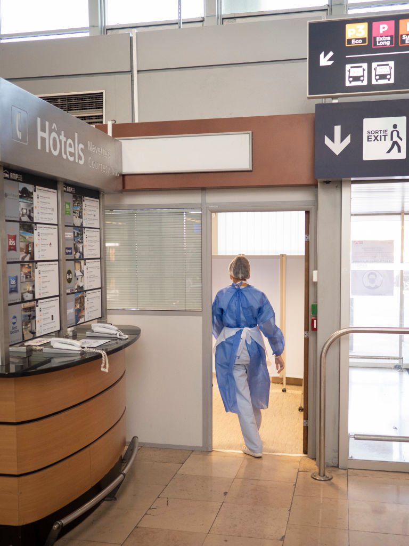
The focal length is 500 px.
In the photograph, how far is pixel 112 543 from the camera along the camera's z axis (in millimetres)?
2746

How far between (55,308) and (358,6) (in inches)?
147

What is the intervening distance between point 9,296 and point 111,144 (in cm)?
154

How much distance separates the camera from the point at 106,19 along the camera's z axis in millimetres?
5000

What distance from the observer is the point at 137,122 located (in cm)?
432

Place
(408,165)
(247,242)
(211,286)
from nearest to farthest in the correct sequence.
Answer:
(408,165) < (211,286) < (247,242)

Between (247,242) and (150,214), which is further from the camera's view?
(247,242)

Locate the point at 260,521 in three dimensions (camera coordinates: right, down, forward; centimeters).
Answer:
(33, 147, 298)

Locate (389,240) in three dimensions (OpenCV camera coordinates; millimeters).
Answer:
(1380, -240, 3750)

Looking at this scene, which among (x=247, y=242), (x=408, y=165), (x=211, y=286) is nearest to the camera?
(x=408, y=165)

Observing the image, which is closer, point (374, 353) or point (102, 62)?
point (374, 353)

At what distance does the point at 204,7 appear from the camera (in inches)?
187

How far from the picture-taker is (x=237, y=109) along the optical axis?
14.5 feet

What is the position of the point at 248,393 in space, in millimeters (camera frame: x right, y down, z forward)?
(367, 991, 4152)

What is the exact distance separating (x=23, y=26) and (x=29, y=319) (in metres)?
3.70

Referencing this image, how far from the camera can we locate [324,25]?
3.44 metres

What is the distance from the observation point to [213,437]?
4500 millimetres

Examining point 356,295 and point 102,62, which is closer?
point 356,295

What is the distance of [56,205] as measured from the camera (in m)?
3.22

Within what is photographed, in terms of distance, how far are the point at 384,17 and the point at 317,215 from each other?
4.60 feet

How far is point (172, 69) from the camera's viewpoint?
4516 millimetres

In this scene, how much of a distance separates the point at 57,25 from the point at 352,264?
3.79 metres

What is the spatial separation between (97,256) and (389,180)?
2.22 meters
